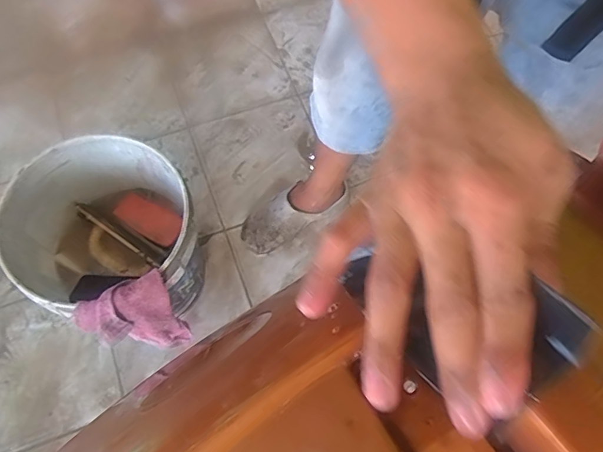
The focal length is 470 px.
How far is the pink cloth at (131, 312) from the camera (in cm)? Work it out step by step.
Endpoints: (73, 321), (185, 321)
True span: about 19.4 cm
Apparent span = 185 - 73 = 112 px
Depth = focal length * true span / apparent span = 470 * 19.4 / 112 = 81.4 cm
